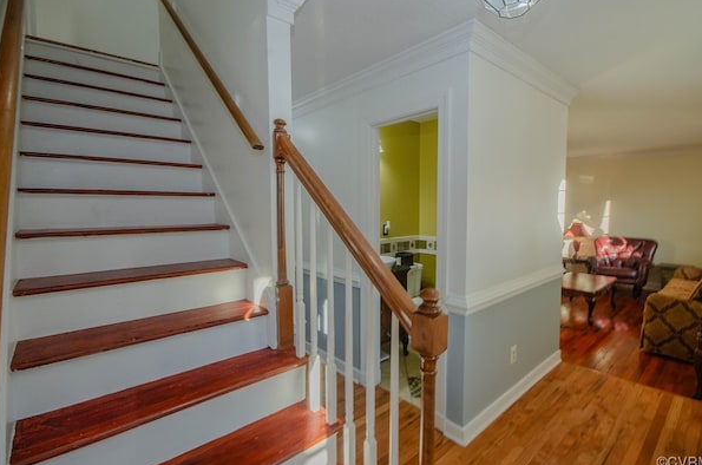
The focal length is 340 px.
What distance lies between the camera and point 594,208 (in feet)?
21.7

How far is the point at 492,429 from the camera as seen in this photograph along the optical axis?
2175 millimetres

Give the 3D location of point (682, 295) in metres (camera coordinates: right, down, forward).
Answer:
(3.96, 0.75, 4.03)

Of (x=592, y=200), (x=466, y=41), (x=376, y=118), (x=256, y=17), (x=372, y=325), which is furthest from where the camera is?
(x=592, y=200)

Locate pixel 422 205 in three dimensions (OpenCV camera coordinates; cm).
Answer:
(90, -34, 424)

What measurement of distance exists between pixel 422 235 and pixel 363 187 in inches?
75.2

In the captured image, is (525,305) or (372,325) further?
(525,305)

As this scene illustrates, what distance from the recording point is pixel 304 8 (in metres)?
1.72

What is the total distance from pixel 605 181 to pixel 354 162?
6.20 metres

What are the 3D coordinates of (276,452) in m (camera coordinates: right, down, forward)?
(-0.26, 0.75, 1.18)

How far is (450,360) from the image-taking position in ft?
6.95

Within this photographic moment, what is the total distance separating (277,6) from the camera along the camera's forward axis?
145 cm

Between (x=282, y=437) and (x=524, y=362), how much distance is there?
206 centimetres

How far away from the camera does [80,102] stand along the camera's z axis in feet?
7.27

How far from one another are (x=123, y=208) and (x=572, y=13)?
2467mm

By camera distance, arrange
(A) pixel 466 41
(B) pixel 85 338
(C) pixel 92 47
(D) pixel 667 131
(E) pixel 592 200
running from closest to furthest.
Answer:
(B) pixel 85 338
(A) pixel 466 41
(C) pixel 92 47
(D) pixel 667 131
(E) pixel 592 200

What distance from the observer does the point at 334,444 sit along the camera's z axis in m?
1.30

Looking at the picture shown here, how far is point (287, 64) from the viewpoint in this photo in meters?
1.49

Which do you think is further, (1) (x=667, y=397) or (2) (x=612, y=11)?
(1) (x=667, y=397)

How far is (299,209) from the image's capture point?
1462 mm

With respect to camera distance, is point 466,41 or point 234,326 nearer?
point 234,326

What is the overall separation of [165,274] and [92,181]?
2.50ft

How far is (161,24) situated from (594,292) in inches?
211
